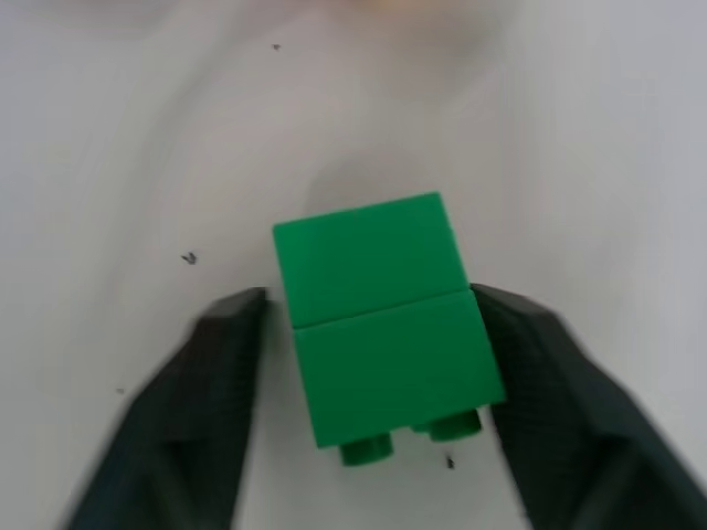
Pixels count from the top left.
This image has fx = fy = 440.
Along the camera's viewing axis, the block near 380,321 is 0.08 meters out.
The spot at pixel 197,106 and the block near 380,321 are 0.08 meters apart.
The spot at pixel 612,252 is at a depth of 0.11 meters.
